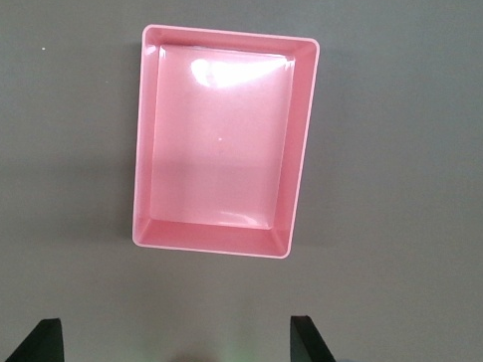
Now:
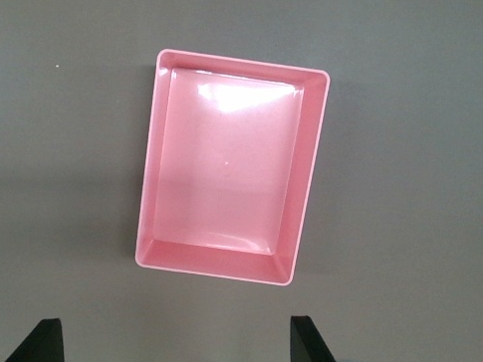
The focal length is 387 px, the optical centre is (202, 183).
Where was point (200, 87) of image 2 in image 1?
[190, 62]
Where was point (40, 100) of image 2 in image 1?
[28, 85]
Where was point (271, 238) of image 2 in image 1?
[268, 212]
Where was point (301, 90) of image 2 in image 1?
[292, 61]
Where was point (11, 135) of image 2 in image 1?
[2, 122]
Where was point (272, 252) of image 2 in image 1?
[269, 226]
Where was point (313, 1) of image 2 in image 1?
out of view
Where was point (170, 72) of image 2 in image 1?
[158, 48]
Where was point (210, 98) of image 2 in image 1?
[201, 74]
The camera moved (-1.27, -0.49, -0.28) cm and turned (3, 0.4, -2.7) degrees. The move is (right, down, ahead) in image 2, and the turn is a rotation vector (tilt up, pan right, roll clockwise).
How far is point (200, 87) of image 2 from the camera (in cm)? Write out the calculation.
Match in image 1: (190, 62)
Lens distortion: small
Without the rotation = (190, 62) rotated by (-3, -0.4, 2.7) degrees = (193, 83)
Parallax in x = 193 - 200 = -7 px, too small to triangulate
Depth by eye ~ 63.1 cm
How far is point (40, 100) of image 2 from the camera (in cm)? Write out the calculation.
Match in image 1: (28, 85)
Lens distortion: small
Without the rotation = (28, 85) rotated by (-3, -0.4, 2.7) degrees = (31, 98)
Parallax in x = 31 - 40 = -9 px, too small to triangulate
Depth by eye ~ 64.3 cm
